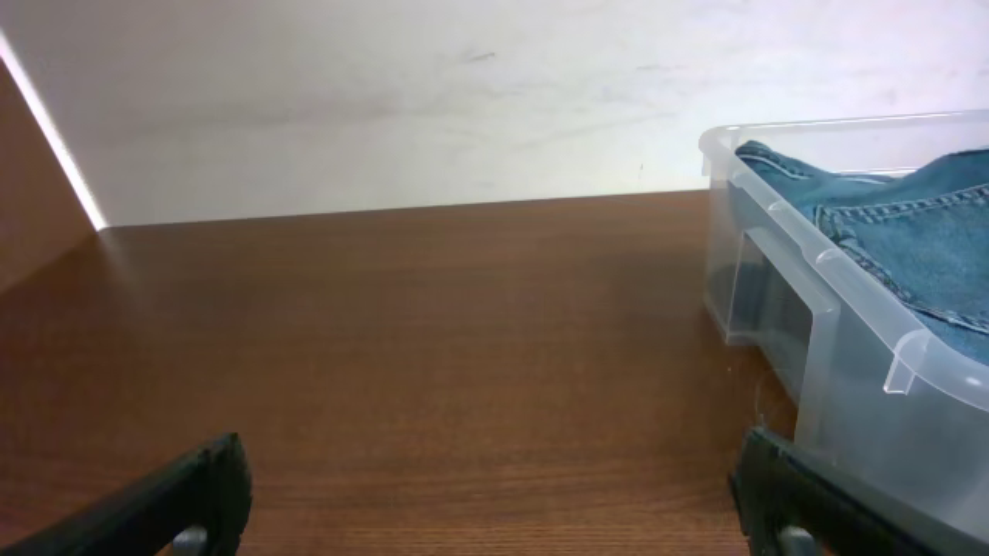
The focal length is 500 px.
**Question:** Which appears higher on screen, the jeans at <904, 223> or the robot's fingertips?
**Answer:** the jeans at <904, 223>

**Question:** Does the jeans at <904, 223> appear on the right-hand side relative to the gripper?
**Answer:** yes

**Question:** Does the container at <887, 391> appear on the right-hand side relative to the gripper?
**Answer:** yes

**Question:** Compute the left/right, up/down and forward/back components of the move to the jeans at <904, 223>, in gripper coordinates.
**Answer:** right: 9.5 inches, down: 1.1 inches, forward: 8.2 inches

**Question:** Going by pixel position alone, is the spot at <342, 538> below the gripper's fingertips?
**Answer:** yes

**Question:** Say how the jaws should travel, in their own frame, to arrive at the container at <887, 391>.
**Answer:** right: 5.7 inches, down: 1.8 inches, forward: 2.9 inches

